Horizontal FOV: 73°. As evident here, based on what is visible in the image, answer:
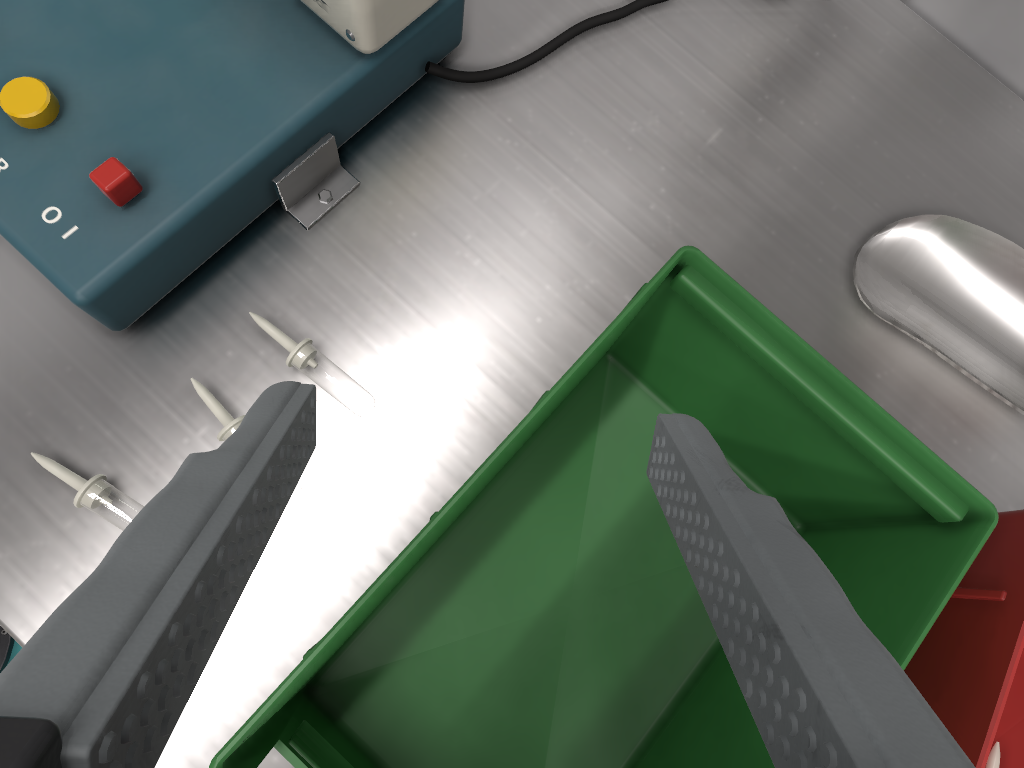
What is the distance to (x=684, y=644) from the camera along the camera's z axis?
342 millimetres

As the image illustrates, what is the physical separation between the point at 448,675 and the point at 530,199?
0.254 metres

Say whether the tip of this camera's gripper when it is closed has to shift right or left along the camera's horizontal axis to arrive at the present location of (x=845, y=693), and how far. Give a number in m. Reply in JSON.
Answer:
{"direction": "right", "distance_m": 0.048}

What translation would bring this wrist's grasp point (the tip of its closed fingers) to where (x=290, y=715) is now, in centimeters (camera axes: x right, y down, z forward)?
(-8.4, 12.3, 11.3)

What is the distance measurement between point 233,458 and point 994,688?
0.258 meters

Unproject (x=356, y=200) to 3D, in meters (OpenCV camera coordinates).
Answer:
(-0.085, -0.101, 0.380)

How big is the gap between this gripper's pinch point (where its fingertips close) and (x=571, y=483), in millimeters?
194

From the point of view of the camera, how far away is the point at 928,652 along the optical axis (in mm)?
274

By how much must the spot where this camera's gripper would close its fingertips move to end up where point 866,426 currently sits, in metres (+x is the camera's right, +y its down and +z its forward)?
(0.138, 0.005, 0.090)

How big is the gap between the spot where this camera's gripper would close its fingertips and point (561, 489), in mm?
192

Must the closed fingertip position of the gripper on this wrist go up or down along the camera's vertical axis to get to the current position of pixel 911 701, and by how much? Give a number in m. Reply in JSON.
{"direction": "down", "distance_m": 0.028}

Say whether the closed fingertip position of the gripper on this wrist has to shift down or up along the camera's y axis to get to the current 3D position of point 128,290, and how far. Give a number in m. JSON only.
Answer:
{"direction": "up", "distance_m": 0.054}

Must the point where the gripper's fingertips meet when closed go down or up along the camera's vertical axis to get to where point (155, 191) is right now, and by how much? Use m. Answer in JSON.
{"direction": "up", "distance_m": 0.098}

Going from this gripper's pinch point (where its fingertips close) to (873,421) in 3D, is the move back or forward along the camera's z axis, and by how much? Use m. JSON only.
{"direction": "forward", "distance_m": 0.089}

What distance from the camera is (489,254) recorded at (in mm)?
382

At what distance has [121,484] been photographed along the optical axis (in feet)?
1.086

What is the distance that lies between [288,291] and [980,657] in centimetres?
34.0

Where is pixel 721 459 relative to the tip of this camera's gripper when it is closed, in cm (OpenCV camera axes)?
(5.1, 0.5, -2.1)

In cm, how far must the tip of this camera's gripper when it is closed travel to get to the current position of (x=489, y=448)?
19.0

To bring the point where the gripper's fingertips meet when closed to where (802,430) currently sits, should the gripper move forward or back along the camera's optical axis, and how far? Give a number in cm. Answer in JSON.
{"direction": "forward", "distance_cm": 12.8}
